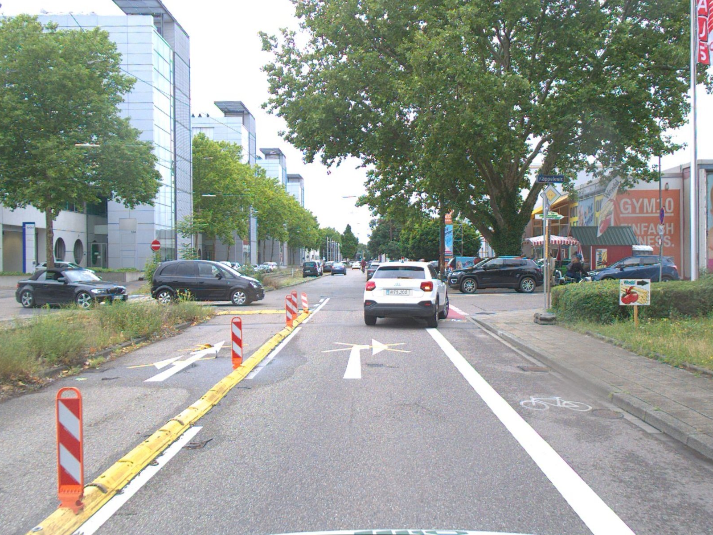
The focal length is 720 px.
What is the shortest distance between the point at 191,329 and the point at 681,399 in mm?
12739

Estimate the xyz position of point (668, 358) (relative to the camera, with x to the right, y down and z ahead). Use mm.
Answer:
(4521, 1250, 10323)

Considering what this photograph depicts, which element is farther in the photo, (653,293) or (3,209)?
(3,209)

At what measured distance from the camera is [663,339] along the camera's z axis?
1306 cm

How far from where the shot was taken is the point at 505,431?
6.80 m

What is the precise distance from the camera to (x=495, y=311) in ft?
75.0

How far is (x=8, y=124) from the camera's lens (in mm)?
46312

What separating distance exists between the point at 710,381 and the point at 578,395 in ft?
5.26

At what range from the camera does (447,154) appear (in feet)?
129

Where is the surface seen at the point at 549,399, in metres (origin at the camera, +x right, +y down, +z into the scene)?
(2.29, 1.49, 8.50)

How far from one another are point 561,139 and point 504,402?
31715mm

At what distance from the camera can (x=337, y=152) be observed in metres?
36.4

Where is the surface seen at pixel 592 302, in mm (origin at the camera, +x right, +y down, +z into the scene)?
(5144, 736, 15610)

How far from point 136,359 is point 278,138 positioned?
29240 millimetres

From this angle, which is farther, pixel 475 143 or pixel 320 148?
pixel 320 148

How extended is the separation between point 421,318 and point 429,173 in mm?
21862

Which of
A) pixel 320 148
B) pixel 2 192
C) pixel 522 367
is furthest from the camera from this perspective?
pixel 2 192

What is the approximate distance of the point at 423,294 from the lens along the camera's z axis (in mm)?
16617

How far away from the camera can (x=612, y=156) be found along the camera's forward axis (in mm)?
42903

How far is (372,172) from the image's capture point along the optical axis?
4705 cm

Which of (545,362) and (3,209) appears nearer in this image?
(545,362)

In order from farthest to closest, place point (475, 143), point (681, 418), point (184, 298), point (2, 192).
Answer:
point (2, 192)
point (475, 143)
point (184, 298)
point (681, 418)

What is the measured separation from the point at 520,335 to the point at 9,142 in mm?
42057
